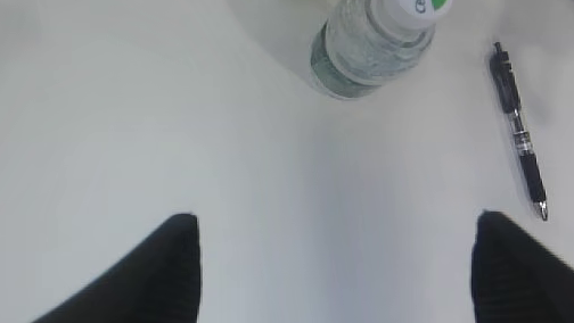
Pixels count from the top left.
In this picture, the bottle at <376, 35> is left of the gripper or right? Right, judging by the image.
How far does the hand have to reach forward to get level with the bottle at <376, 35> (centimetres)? Something like 19.0 centimetres.
